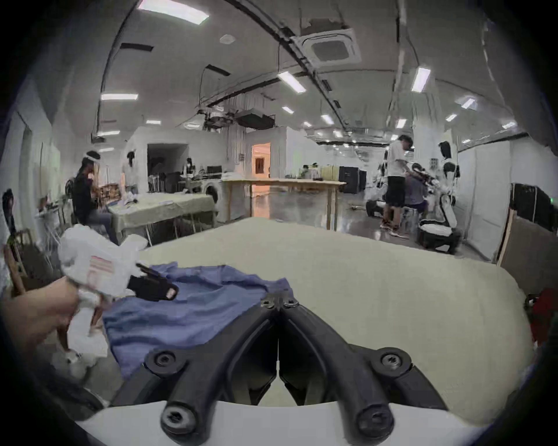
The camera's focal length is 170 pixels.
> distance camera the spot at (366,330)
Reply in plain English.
The distance between the camera and the spot at (366,330) comes out to 0.31m.
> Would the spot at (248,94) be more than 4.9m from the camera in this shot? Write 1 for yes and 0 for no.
1
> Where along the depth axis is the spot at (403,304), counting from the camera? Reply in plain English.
In camera coordinates, the spot at (403,304) has a depth of 0.37m.
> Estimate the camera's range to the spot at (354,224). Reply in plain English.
From the lens, the spot at (354,224) is about 2.84m away.
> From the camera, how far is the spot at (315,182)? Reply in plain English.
The spot at (315,182) has a depth from the camera of 1.77m.
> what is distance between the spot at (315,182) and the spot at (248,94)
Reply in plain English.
The distance from the spot at (315,182) to the spot at (248,94) is 7.71m.
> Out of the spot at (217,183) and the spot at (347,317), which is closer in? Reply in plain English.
Depth-wise, of the spot at (217,183) and the spot at (347,317), the nearer is the spot at (347,317).
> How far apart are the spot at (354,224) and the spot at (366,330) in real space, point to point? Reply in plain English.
From the spot at (354,224) to the spot at (366,330) it is 2.81m.
